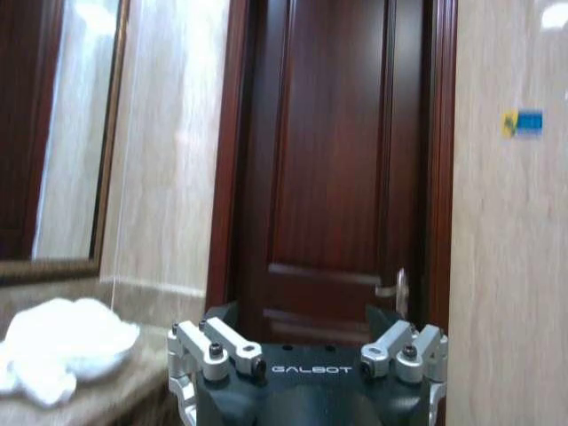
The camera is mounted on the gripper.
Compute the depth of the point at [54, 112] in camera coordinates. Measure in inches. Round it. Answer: 47 inches.
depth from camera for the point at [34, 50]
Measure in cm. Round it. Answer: It's 124 centimeters away.
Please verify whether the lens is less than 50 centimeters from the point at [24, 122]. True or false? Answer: false
